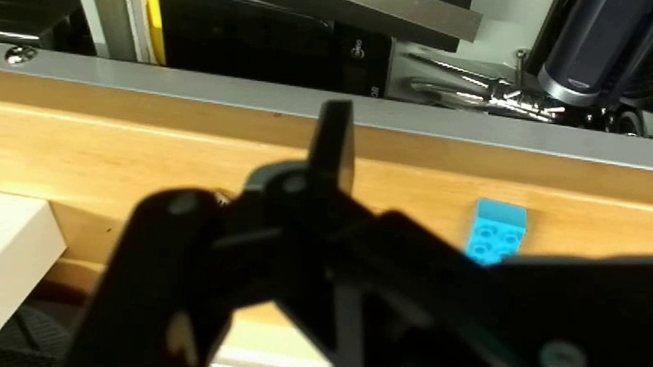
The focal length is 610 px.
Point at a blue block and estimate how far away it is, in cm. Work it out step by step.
Pixel: (498, 230)
Opposite edges: (472, 228), (521, 241)
Span in pixels = sqrt((521 - 472)^2 + (241 - 228)^2) = 51 px
True span: about 3.2 cm
Distance = focal length * true span / span in pixels = 610 * 3.2 / 51 = 38.3 cm
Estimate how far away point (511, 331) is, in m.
0.070
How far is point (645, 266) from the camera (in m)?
0.095
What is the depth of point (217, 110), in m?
0.432
